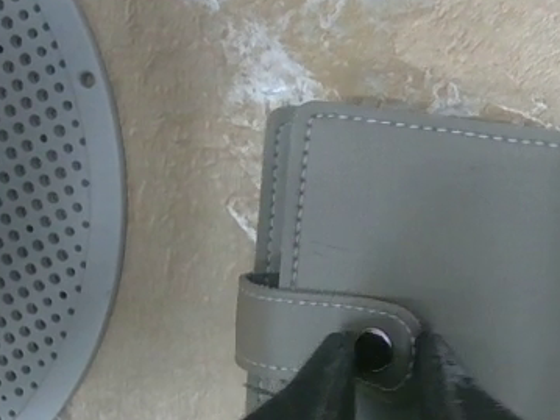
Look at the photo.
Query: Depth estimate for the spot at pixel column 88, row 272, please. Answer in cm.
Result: ~18.0 cm
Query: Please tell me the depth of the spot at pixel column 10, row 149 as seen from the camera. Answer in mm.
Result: ~181 mm
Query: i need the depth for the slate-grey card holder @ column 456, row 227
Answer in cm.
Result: ~14.7 cm
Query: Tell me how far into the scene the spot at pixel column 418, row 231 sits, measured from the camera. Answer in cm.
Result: ~14.9 cm
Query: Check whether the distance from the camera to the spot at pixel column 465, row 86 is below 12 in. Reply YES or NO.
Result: YES
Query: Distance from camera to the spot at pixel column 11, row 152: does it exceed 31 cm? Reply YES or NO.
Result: NO
